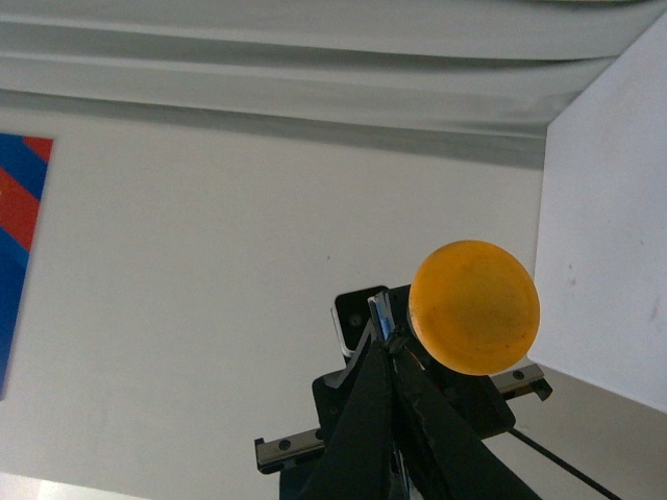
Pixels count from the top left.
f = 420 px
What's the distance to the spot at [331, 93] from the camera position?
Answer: 75.4 cm
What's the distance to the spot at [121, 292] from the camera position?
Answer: 87.8 cm
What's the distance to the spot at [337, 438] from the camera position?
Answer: 6.8 cm
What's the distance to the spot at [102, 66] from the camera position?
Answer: 72.5 cm
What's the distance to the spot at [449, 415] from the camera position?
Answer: 7.3 cm
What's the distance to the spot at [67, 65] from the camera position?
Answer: 74.2 cm
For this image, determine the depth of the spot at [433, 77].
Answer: 65.4 cm
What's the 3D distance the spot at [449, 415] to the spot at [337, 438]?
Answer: 2.0 cm
